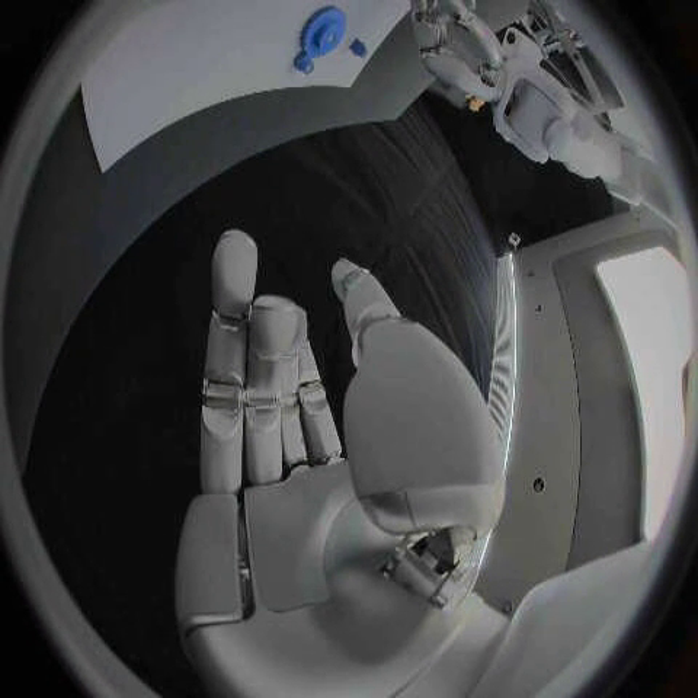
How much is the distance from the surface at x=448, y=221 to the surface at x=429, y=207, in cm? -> 30.6 centimetres
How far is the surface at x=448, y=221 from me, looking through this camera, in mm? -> 1382 millimetres
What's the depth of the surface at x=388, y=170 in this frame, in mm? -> 982 millimetres
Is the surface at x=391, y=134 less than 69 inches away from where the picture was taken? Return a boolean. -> true
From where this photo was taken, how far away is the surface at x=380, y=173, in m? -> 0.931 metres
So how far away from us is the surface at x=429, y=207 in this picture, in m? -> 1.214 metres
